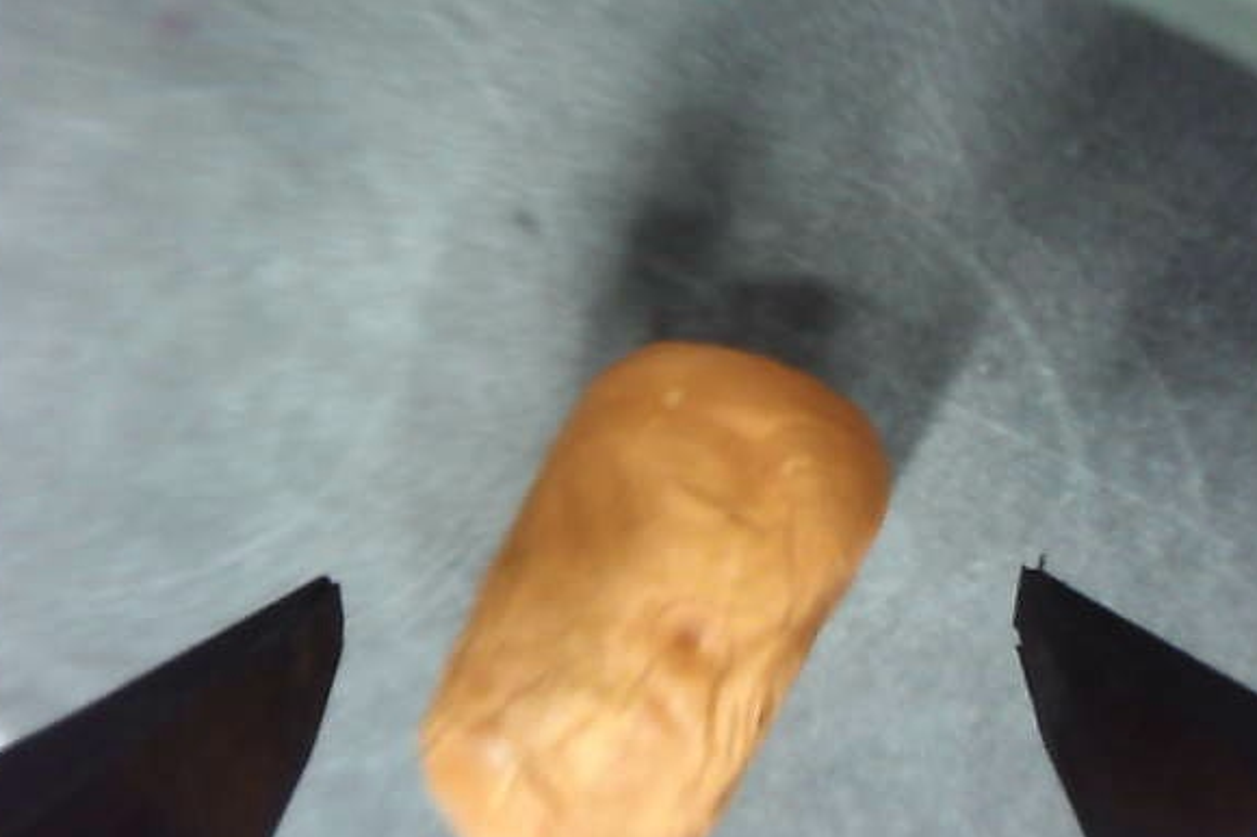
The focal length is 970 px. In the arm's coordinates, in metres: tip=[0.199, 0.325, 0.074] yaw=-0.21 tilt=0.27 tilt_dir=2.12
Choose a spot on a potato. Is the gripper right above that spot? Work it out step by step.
Potato: at (657, 603)
Spot straight below the gripper: (686, 606)
Offset right in the image: about -0.004 m
Offset up in the image: about 0.000 m
Image right, in the arm's axes = (cos(yaw), sin(yaw)) = (cos(-0.21), sin(-0.21)) = (0.978, -0.208)
Image up, in the arm's axes = (-sin(yaw), cos(yaw)) = (0.208, 0.978)
Move = offset right * image right + offset up * image up = -0.004 * (0.978, -0.208) + 0.000 * (0.208, 0.978) = (-0.004, 0.001) m
Goal = tip + move = (0.199, 0.325) + (-0.004, 0.001) = (0.195, 0.326) m
Distance to move = sqrt((-0.004)^2 + 0.001^2) = 0.004 m
Lined up (within 0.02 m)? 0.004 < 0.02, so yes
